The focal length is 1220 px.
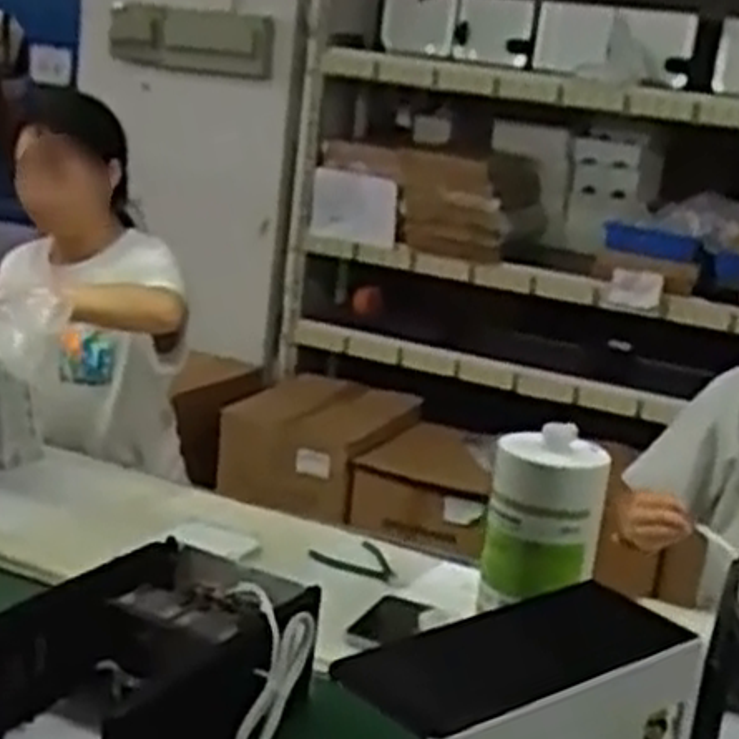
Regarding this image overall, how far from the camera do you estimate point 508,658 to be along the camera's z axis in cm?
101.9

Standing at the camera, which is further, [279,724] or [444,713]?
[279,724]

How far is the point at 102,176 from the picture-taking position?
7.516ft

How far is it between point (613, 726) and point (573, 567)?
327mm

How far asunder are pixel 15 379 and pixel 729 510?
107.6 cm

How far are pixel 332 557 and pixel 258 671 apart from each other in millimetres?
537

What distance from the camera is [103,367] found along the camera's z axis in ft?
6.83

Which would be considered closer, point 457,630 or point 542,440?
point 457,630

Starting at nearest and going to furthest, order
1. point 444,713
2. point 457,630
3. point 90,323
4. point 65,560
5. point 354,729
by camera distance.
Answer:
point 444,713 < point 457,630 < point 354,729 < point 65,560 < point 90,323

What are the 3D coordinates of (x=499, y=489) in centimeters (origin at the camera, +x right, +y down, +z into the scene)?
(14.5, 13.4, 136.5)

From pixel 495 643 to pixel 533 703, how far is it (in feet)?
0.24

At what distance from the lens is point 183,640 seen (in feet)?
4.04

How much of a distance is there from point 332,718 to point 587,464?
406 millimetres

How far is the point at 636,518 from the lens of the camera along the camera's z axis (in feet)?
5.28

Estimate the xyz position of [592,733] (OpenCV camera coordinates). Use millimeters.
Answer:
(189, 309, 1028)

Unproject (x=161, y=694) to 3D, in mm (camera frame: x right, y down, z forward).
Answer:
(-192, 302, 1133)

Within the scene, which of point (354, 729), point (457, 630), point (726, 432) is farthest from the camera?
point (726, 432)

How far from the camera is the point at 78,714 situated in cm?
126.2

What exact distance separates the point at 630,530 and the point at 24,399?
0.95 meters

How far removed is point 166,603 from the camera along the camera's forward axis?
129.9 cm

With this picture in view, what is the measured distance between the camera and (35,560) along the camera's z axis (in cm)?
159.1

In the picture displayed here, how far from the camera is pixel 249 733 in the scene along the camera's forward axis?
45.06 inches

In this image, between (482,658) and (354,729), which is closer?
(482,658)
